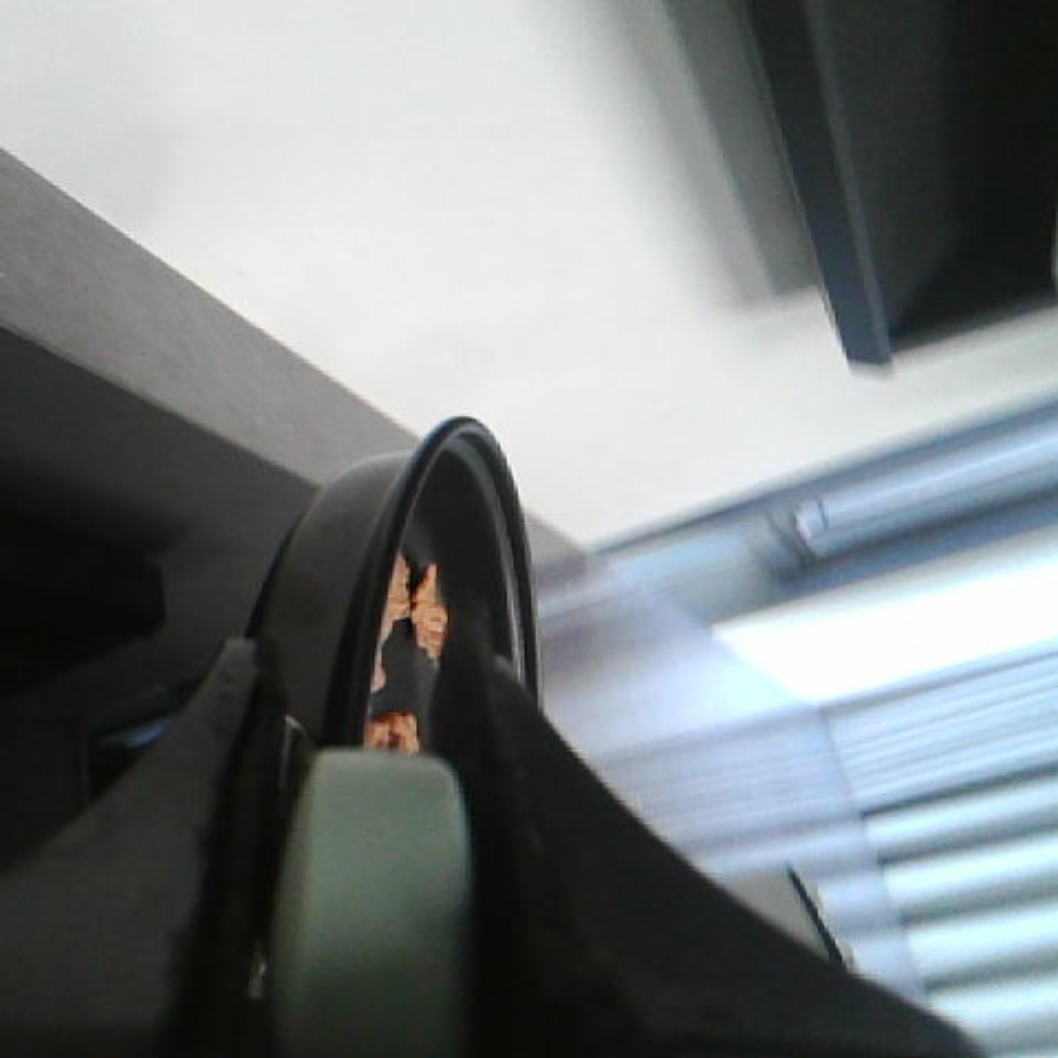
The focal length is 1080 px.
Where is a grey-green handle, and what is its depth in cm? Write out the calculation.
Location: (369, 904)
Endpoints: (274, 901), (468, 907)
Size in the image = √((468 - 274)² + (907 - 901)²) = 194 px
Real size ≈ 1.5 cm
Depth = focal length · real size / size in the image = 1080 · 1.5 / 194 = 8.4 cm
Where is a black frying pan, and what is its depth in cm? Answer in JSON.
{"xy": [327, 552], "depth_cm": 15.8}
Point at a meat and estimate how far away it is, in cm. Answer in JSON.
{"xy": [428, 607], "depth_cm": 23.0}
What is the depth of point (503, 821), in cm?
9.1
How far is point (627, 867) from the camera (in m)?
0.078
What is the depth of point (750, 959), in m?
0.066
